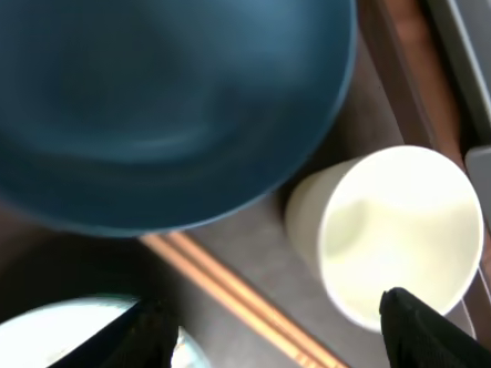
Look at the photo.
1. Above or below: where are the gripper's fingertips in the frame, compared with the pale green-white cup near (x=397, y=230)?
below
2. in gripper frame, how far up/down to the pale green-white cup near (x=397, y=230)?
3.5 cm down
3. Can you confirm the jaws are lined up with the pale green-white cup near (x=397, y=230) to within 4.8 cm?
no
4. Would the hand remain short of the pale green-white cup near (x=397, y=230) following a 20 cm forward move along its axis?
no
